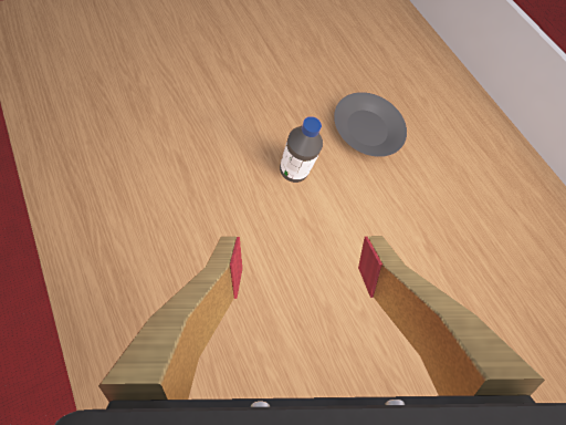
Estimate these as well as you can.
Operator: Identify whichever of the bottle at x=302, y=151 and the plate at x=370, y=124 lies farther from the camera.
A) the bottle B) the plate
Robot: B)
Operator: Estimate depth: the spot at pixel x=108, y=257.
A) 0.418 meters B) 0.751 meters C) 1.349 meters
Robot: A)
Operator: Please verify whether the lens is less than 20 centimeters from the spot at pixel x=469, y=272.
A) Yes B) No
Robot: B)
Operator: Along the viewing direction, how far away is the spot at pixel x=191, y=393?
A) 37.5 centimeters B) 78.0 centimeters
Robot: A)
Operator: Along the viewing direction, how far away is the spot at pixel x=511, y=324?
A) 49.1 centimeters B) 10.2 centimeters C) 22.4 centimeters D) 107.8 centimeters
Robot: A)
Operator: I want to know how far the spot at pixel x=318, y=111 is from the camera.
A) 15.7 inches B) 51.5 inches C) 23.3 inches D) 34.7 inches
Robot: C)
